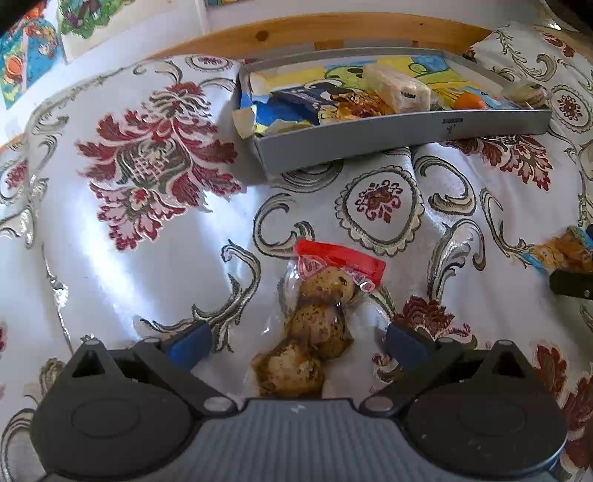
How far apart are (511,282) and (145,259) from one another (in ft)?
0.839

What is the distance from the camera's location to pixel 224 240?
0.597ft

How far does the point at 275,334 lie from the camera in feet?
0.475

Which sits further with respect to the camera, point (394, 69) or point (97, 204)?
point (394, 69)

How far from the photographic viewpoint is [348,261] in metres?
0.172

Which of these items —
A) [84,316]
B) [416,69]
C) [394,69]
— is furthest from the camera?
[416,69]

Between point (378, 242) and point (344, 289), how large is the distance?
1.76 inches

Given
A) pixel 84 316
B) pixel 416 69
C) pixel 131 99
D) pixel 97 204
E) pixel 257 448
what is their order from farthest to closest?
pixel 416 69
pixel 131 99
pixel 97 204
pixel 84 316
pixel 257 448

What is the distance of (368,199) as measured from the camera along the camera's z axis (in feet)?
0.628

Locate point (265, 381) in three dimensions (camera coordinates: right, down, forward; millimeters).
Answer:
(-17, 62, 126)

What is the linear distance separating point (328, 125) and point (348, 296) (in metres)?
0.121

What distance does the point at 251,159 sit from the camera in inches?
9.16

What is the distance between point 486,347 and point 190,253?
0.197m

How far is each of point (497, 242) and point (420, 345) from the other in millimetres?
141

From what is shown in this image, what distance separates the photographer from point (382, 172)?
0.202m

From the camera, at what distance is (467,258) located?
0.162 meters

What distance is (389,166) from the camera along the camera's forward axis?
0.202 m

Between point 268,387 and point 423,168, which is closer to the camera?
point 268,387

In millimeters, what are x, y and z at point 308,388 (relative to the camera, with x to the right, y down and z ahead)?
(5, 64, 124)

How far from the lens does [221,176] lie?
0.211 meters

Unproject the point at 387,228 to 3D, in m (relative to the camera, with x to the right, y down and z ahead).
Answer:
(0.058, -0.019, 0.175)

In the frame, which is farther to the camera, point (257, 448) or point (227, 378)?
point (227, 378)

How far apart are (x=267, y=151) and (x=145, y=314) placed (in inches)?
5.51
